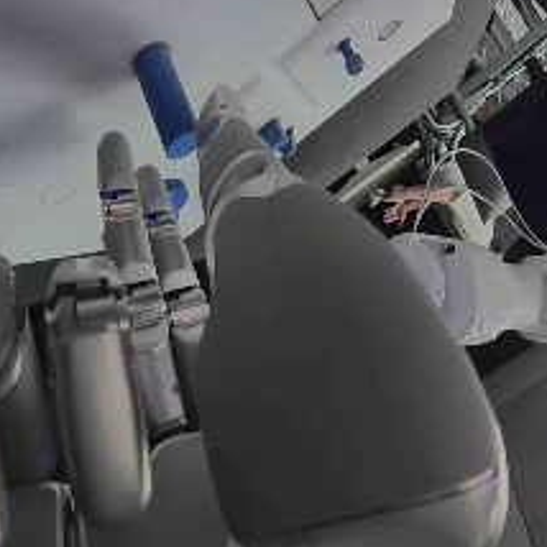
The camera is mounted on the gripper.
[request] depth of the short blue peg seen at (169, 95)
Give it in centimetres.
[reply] 12.0 cm
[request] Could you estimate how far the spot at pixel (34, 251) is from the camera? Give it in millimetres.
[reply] 218 mm
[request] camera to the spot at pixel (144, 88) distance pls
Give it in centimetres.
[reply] 12.2 cm
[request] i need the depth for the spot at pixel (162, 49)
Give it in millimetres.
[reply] 123 mm
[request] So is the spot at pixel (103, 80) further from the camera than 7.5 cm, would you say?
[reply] Yes
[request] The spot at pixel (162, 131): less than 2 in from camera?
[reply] No
